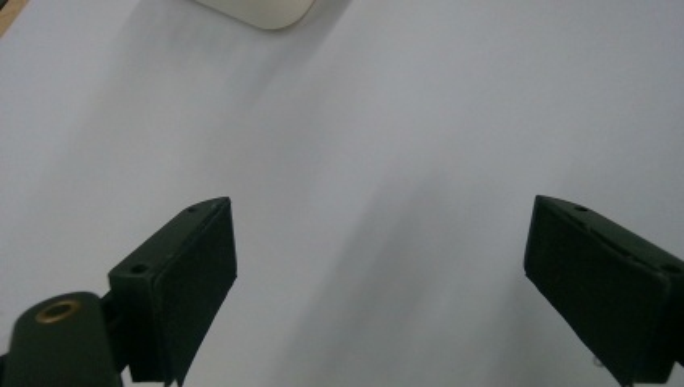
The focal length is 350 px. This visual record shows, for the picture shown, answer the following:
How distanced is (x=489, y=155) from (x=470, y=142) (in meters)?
0.01

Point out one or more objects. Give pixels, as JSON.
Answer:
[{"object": "tray", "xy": [258, 13]}]

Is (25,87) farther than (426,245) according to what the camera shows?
Yes

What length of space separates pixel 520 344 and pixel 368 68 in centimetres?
13.9

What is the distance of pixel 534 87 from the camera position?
0.505ft

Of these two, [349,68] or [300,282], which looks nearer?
[300,282]

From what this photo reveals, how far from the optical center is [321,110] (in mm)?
178

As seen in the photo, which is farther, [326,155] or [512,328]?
[326,155]

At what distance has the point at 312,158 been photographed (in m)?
0.17

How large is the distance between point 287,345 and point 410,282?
0.196 feet

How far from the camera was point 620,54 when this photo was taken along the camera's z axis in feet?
0.49

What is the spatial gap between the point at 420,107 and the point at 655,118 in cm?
9.3

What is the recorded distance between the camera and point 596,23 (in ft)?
0.51

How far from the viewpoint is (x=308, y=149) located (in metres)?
0.17

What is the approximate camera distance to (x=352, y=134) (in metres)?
0.17

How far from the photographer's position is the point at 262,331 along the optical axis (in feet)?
0.51

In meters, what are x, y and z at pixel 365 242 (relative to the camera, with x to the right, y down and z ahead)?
(0.010, 0.022, 0.155)

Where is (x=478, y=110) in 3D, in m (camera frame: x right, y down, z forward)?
(0.061, -0.038, 0.158)
